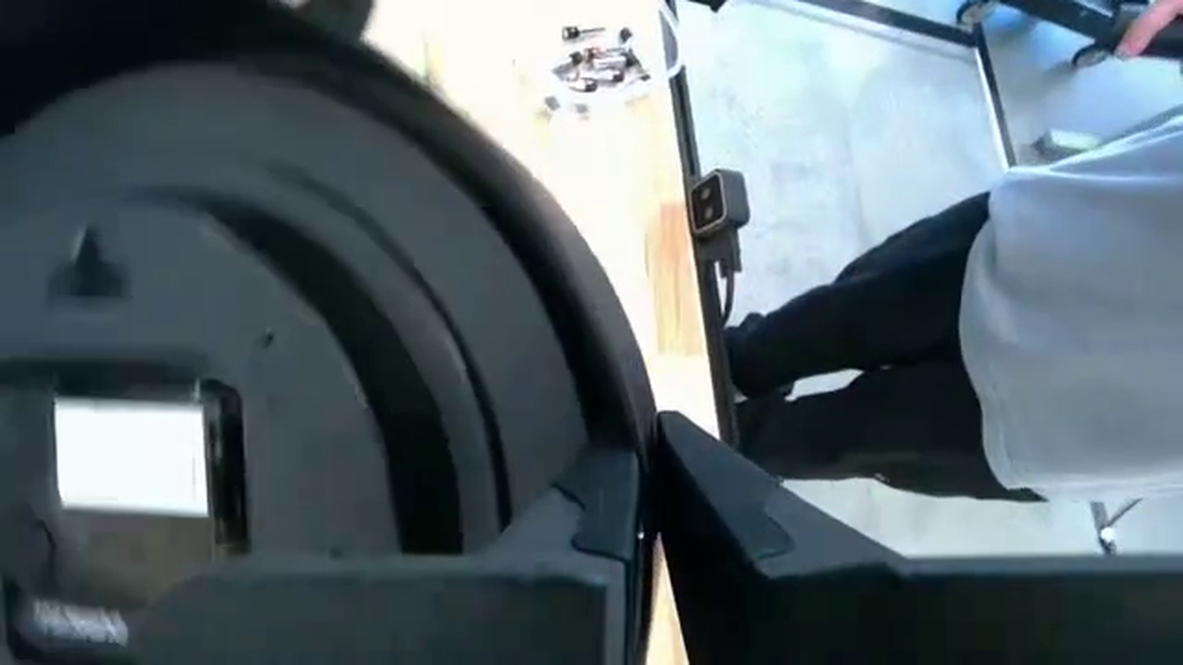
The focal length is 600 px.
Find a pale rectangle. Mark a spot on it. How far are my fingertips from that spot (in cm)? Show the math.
Where the fingertips would meet: pixel (651, 443), depth ~ 11.0 cm
Pale rectangle: pixel (130, 459), depth ~ 11.3 cm
Ahead = object depth - fingertip depth = 11.3 - 11.0 = 0.3 cm
Right of the fingertips ~ -9.9 cm
Down from the fingertips ~ 0.4 cm
Distance = sqrt(ahead**2 + right**2 + down**2) = sqrt(0.3**2 + (-9.9)**2 + 0.4**2) = 9.9 cm
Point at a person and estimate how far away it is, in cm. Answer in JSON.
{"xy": [1054, 278], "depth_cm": 63.5}
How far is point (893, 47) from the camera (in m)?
2.159
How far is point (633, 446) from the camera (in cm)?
8.9
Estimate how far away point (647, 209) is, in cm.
53.4
